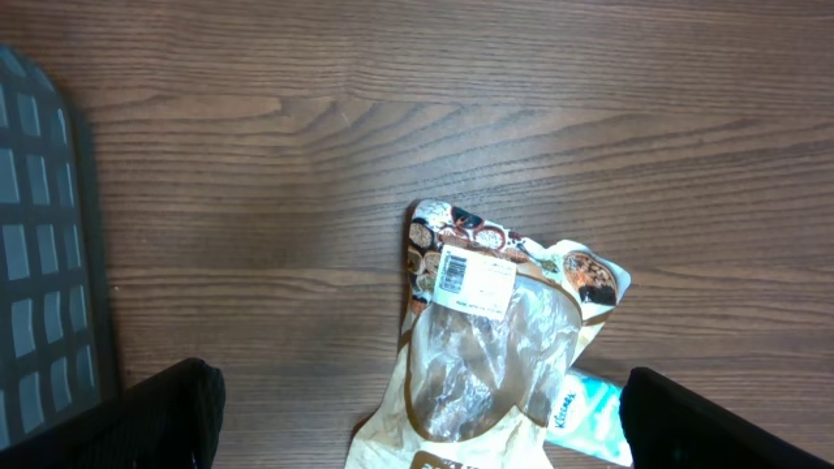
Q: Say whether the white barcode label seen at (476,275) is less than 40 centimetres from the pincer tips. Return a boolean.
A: true
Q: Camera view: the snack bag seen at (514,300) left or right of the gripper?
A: right
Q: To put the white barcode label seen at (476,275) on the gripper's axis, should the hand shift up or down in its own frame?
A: down
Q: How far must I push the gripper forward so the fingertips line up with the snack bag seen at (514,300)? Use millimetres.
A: 155
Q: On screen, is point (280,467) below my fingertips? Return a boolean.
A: true
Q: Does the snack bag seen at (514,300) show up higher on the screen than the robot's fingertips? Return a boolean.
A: true
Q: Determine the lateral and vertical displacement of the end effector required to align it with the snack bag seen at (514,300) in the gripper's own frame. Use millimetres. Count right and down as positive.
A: 61, 84
